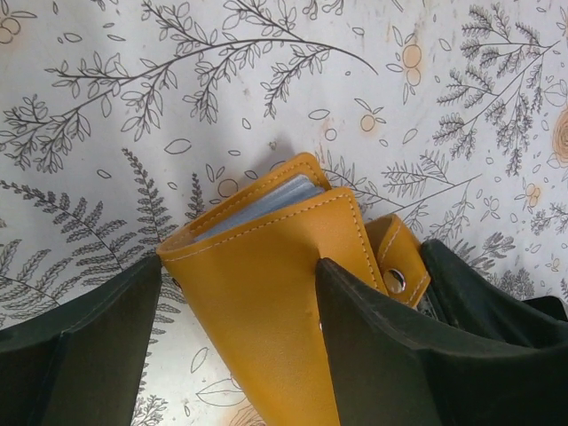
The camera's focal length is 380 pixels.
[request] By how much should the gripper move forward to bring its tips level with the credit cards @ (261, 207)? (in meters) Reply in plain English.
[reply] Ignoring sideways offset, the credit cards @ (261, 207) are ahead of the fingertips along the tool axis by 0.019 metres.
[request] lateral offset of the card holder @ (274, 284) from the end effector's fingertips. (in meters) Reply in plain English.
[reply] For the fingers to line up with the card holder @ (274, 284), the hand should shift 0.014 metres right.
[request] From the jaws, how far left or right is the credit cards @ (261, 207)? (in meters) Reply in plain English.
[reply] I need to move sideways to line up with the credit cards @ (261, 207), and the move is 0.009 metres right.
